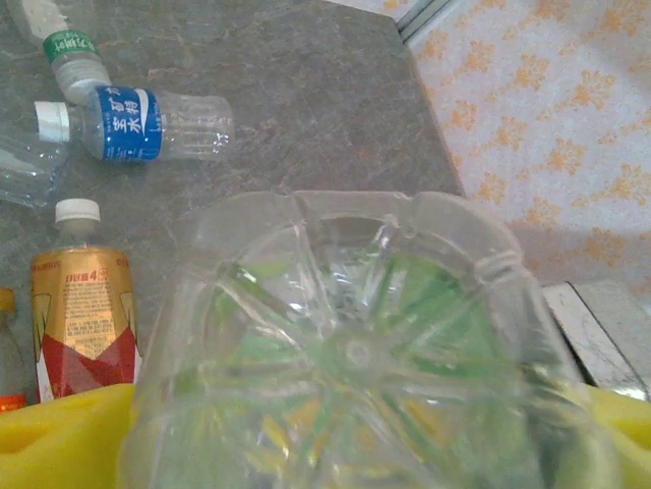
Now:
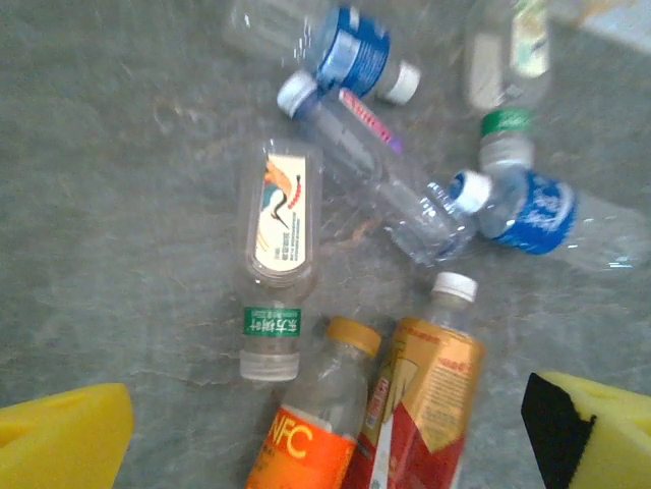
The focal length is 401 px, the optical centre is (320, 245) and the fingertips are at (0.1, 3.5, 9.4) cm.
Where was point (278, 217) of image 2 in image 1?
out of view
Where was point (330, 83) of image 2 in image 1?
out of view
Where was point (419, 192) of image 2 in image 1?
out of view
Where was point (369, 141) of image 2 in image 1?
out of view
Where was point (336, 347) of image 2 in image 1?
out of view
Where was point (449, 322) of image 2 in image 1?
[79, 245]
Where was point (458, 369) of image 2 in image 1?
[91, 278]
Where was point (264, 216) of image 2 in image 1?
out of view
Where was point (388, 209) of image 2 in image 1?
out of view
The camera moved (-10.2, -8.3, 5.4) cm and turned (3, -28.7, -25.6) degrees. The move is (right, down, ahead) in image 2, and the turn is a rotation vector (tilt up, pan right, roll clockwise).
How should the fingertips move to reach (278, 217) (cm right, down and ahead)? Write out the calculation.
In image 1: out of view, so can't triangulate
Estimated depth ≈ 26.1 cm
Right of the camera = (x - centre x) × depth / focal length = (278 - 320) × 26.1 / 401 = -2.7 cm
Down from the camera = (y - centre y) × depth / focal length = (217 - 245) × 26.1 / 401 = -1.8 cm
From the fingertips = (right, down, depth) - fingertips = (-2.7, -1.8, 26.1) - (0.1, 3.5, 9.4) = (-2.8, -5.3, 16.7) cm
Would closing now pinch that exact spot? no
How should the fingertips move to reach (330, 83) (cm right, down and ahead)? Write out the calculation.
In image 1: out of view, so can't triangulate
Estimated depth ≈ 30.6 cm
Right of the camera = (x - centre x) × depth / focal length = (330 - 320) × 30.6 / 401 = 0.8 cm
Down from the camera = (y - centre y) × depth / focal length = (83 - 245) × 30.6 / 401 = -12.4 cm
From the fingertips = (right, down, depth) - fingertips = (0.8, -12.4, 30.6) - (0.1, 3.5, 9.4) = (0.7, -15.9, 21.2) cm
Would closing now pinch that exact spot? no
